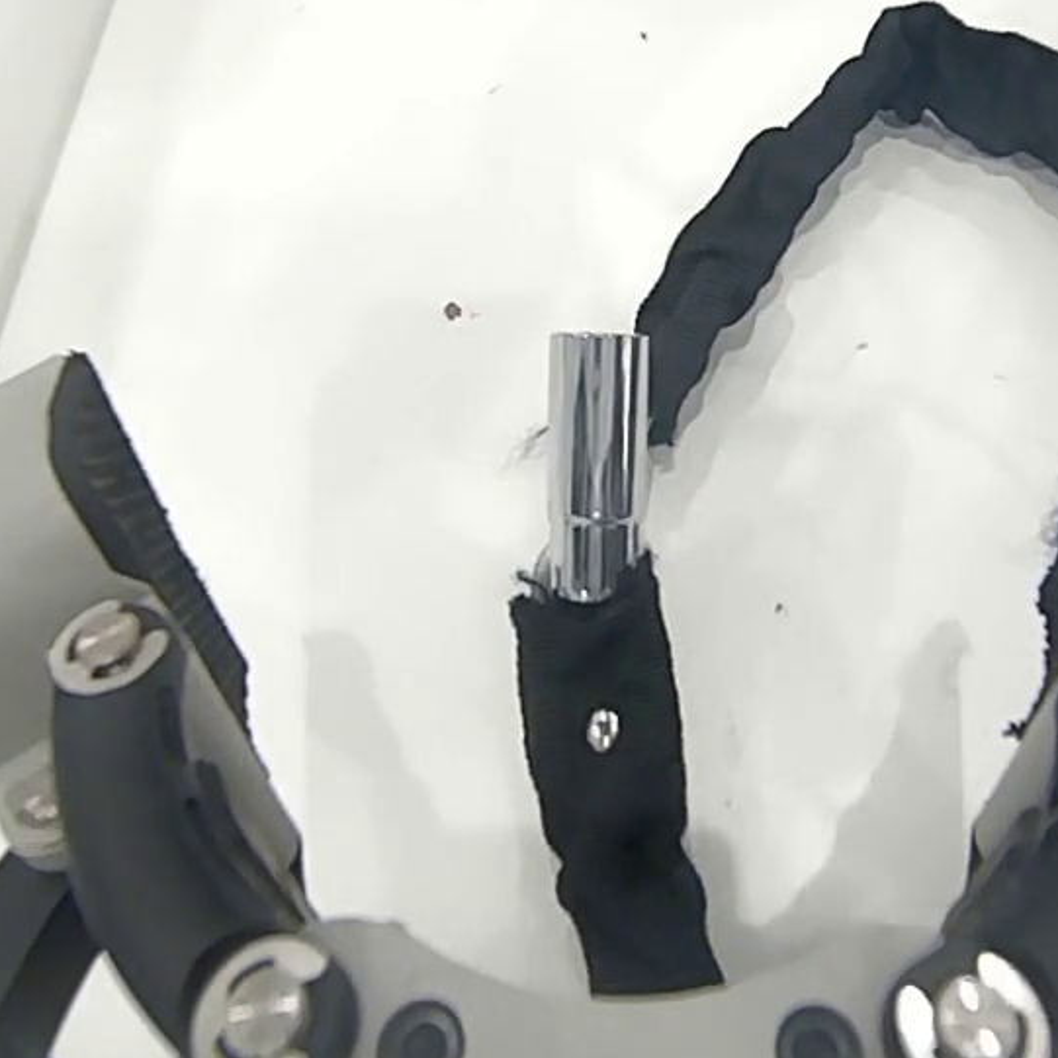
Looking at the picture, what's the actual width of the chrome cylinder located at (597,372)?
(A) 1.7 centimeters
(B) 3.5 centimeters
(A) 1.7 centimeters
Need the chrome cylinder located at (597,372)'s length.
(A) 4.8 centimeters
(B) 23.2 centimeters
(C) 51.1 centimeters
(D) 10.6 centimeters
(A) 4.8 centimeters
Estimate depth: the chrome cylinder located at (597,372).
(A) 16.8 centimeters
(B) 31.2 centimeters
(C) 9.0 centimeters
(A) 16.8 centimeters
